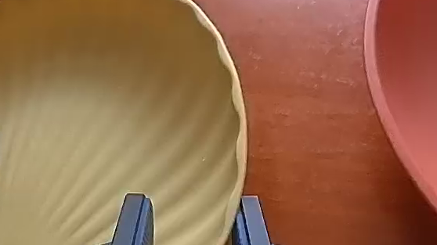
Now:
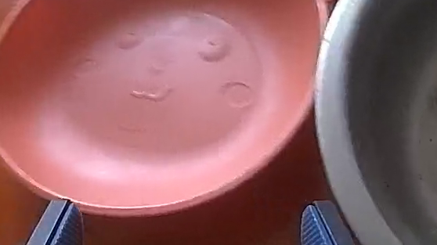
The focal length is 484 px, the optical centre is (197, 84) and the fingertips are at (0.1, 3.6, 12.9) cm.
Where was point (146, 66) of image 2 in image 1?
out of view
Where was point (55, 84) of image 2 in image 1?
out of view
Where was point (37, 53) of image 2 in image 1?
[434, 5]
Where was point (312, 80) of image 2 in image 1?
out of view
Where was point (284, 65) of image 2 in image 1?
out of view
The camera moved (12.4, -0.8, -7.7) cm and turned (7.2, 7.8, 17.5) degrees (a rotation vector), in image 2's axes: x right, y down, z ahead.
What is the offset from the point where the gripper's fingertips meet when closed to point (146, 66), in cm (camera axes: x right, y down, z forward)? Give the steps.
In image 1: out of view, so can't triangulate
Estimated depth: about 21.3 cm
Right of the camera = (x - centre x) * depth / focal length = (146 - 197) * 21.3 / 484 = -2.2 cm
Down from the camera = (y - centre y) * depth / focal length = (66 - 84) * 21.3 / 484 = -0.8 cm
From the fingertips = (right, down, depth) - fingertips = (-2.2, -0.8, 21.3) - (0.1, 3.6, 12.9) = (-2.3, -4.4, 8.4) cm
Between the fingers? no
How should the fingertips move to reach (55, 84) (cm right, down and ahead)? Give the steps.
In image 1: out of view, so can't triangulate
Estimated depth: about 22.2 cm
Right of the camera: about -6.7 cm
Down from the camera: about 0.0 cm
From the fingertips = (right, down, depth) - fingertips = (-6.7, 0.0, 22.2) - (0.1, 3.6, 12.9) = (-6.8, -3.6, 9.3) cm
Between the fingers? no
